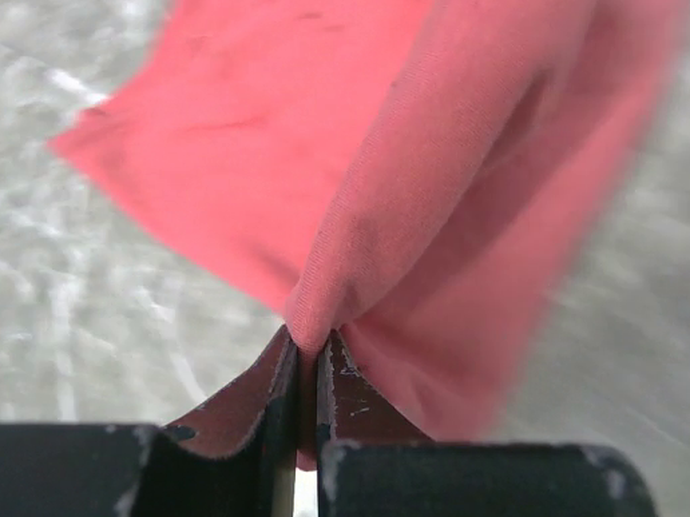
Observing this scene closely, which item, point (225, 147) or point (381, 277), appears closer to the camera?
point (381, 277)

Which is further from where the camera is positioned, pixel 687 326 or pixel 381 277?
pixel 687 326

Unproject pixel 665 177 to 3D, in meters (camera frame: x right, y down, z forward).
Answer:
(0.143, -0.036, 0.237)

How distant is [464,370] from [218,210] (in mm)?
152

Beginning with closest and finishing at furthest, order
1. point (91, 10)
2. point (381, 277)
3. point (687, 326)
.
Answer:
point (381, 277), point (687, 326), point (91, 10)

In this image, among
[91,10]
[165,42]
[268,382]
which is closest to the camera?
[268,382]

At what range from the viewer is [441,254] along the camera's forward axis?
243 millimetres

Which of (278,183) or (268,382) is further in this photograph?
(278,183)

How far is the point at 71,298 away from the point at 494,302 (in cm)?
24.0

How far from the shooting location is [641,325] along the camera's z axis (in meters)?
0.228

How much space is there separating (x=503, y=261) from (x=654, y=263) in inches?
2.53

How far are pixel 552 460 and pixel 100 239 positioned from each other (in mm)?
319

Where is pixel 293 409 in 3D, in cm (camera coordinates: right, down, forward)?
(-0.9, 2.6, 8.9)

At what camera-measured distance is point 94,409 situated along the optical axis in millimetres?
288

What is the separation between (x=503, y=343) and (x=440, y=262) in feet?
0.153

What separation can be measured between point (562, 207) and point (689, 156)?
0.058 meters

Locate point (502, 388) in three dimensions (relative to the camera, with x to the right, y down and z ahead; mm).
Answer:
(71, 59, 236)

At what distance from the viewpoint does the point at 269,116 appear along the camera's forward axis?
28.6cm

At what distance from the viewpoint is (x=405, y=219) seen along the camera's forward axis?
0.141m

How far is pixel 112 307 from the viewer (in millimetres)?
297

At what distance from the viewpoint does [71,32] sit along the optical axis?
13.56 inches

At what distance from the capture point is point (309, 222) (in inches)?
10.67

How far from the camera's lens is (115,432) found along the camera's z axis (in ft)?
0.110
